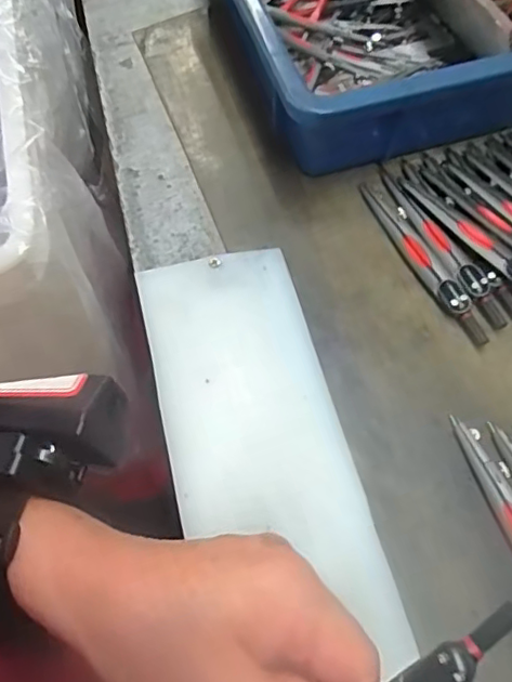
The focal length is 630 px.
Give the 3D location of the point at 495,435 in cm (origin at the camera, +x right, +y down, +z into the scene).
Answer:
(12.7, 5.0, 35.1)

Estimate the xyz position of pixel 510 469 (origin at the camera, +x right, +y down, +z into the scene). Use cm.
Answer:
(13.0, 6.5, 34.0)

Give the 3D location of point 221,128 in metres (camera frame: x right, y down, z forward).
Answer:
(-0.026, -0.156, 0.450)

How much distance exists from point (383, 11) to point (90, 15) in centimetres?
24.0

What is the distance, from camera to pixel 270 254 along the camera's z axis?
394 millimetres

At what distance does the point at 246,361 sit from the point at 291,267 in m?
0.07

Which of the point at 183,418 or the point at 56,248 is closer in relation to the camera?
the point at 56,248

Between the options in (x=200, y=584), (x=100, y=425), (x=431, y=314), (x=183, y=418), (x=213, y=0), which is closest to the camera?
(x=200, y=584)

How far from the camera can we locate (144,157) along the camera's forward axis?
0.44 m

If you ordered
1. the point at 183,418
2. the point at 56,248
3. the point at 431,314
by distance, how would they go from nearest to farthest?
the point at 56,248, the point at 183,418, the point at 431,314

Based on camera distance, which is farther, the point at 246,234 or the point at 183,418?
the point at 246,234

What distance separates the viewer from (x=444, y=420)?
0.36 metres

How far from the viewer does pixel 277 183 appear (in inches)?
16.93

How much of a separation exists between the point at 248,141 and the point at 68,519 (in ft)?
1.01

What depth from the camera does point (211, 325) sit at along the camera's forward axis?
36.9cm

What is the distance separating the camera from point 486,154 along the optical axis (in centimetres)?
43.6

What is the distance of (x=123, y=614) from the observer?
0.639 ft

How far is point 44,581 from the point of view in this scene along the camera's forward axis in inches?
8.07

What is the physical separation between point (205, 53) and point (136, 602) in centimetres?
43.0

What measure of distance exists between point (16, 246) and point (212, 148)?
0.658ft

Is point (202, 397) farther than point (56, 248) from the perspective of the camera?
Yes

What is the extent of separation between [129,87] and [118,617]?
402 millimetres

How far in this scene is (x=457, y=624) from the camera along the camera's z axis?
309mm
